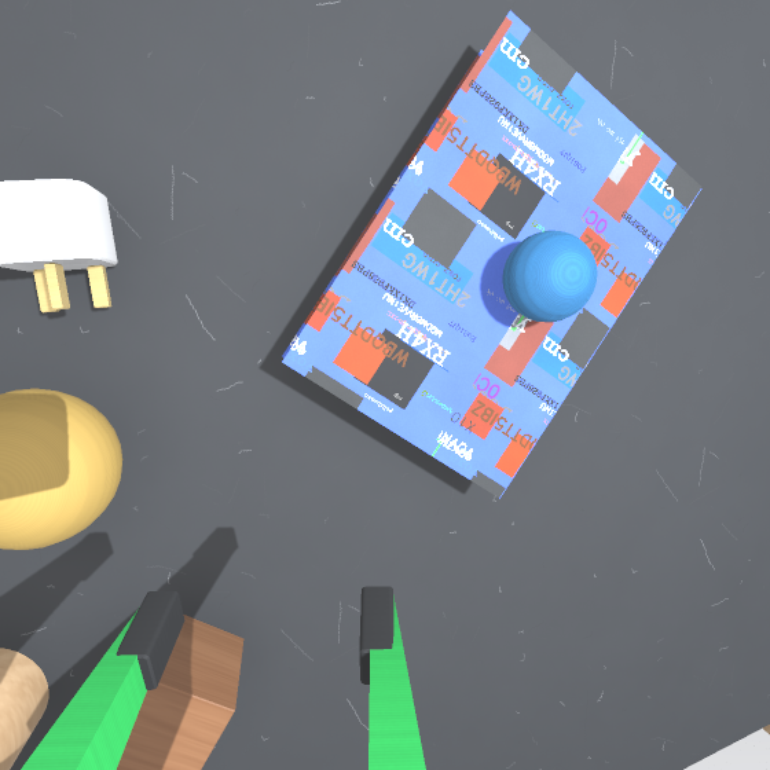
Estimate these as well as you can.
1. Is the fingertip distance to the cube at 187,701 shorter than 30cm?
yes
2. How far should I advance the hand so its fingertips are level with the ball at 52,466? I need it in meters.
0.070m
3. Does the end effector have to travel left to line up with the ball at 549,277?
no
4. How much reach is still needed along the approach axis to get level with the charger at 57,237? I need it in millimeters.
113mm
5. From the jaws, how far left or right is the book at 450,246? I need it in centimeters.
right: 6.1cm
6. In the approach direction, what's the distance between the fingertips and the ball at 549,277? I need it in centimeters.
11.0cm
